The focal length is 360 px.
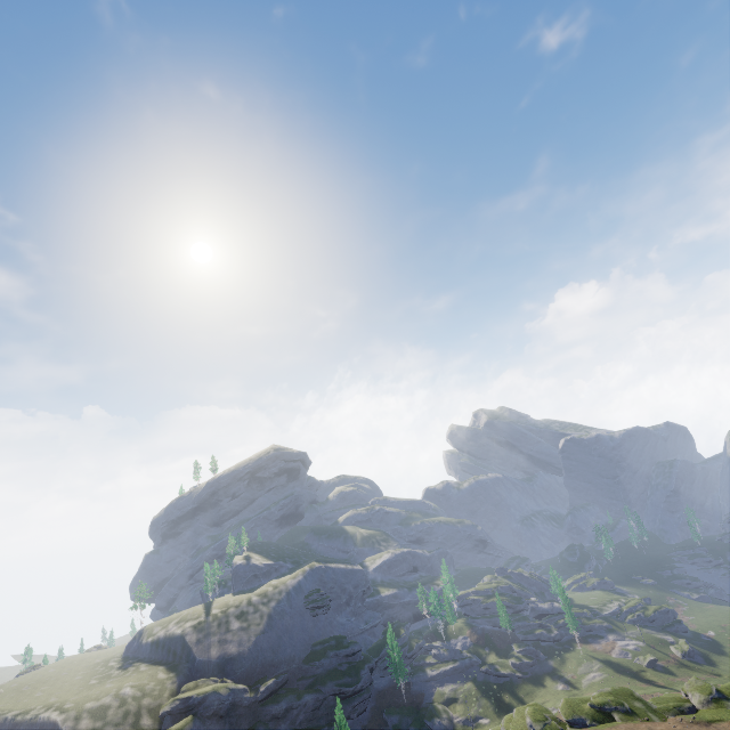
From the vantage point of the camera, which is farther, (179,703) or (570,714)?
(179,703)

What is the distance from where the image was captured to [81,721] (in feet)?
221

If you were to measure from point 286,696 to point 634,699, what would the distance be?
214 ft

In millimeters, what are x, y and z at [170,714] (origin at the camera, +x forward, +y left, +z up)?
(67938, 36198, -65071)

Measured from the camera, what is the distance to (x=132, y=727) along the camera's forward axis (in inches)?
2655

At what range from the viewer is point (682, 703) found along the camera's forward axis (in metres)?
44.2

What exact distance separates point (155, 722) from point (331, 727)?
113 feet

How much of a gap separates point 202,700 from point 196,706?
1158 millimetres

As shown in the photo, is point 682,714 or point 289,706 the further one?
point 289,706

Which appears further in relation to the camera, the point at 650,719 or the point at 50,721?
the point at 50,721

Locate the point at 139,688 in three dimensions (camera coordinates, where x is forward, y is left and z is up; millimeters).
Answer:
(74500, 45980, -66002)

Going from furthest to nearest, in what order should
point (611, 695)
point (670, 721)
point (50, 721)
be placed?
point (50, 721)
point (611, 695)
point (670, 721)

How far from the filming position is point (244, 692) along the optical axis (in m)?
74.1

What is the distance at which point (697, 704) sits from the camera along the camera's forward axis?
44.0 m

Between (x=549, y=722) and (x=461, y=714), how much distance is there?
1925 inches

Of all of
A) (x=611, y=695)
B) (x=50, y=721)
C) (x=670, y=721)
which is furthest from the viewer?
(x=50, y=721)

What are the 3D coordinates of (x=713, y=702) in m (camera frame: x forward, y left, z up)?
(43.38, -41.41, -40.05)

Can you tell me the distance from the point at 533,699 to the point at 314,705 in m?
46.7

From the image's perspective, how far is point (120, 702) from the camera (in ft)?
234

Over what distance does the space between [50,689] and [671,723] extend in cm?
11364

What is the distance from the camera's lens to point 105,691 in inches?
2923

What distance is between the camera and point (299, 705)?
75812mm

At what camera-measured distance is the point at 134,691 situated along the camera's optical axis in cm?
7356
